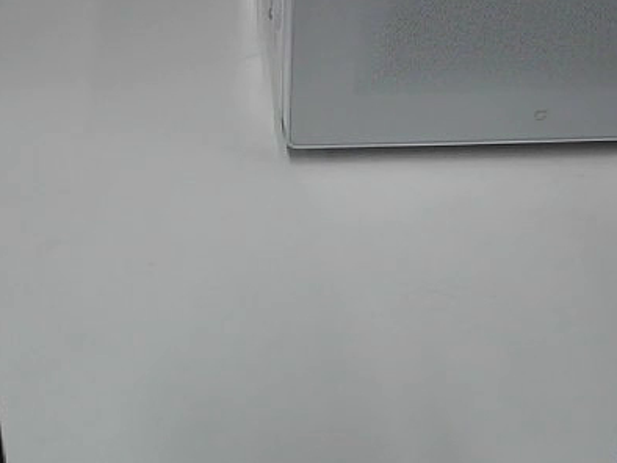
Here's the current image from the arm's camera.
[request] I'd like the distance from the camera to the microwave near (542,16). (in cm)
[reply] 46 cm
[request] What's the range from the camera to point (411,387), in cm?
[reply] 41 cm
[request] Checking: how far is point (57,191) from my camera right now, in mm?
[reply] 511 mm
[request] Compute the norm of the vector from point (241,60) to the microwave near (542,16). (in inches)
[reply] 10 in
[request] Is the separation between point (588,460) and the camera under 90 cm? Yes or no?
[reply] yes
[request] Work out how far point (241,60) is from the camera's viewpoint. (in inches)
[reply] 24 in
